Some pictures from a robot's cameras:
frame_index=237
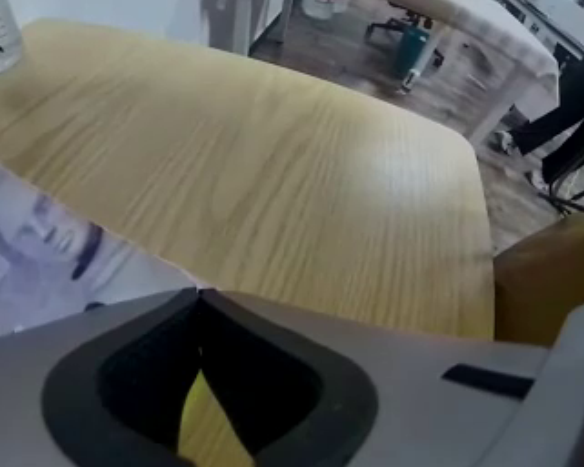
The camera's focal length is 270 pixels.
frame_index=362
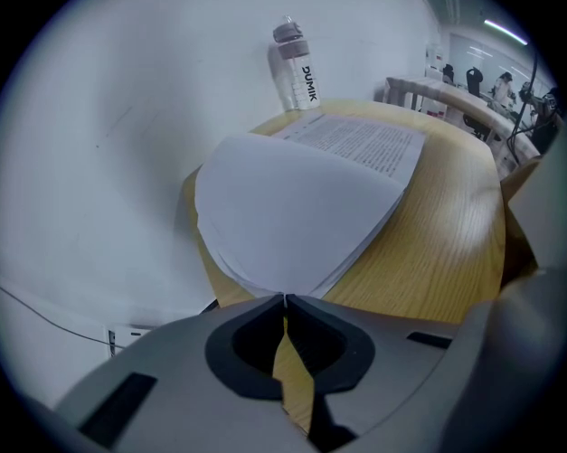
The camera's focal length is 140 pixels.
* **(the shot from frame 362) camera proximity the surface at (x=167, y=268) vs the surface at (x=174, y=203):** surface at (x=174, y=203)
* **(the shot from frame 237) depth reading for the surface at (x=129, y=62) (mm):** 208
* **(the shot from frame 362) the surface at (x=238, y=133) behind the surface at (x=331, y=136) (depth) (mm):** 183
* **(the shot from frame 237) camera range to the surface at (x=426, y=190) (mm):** 222
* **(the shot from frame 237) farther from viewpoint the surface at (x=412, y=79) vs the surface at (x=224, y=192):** surface at (x=412, y=79)
